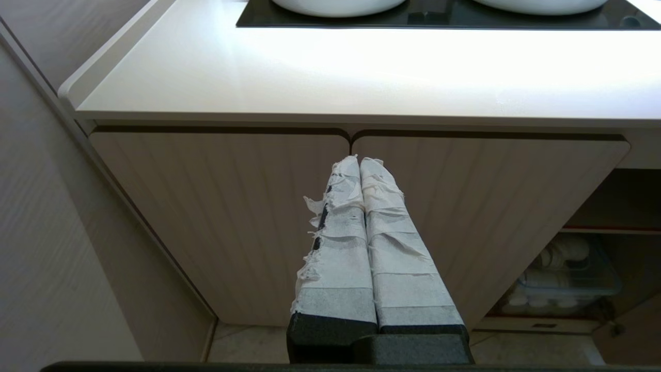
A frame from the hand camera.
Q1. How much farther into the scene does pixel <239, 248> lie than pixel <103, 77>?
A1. Roughly 223 mm.

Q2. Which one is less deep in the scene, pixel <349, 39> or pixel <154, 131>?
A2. Going with pixel <154, 131>.

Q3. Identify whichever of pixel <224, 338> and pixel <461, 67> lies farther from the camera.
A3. That's pixel <224, 338>.

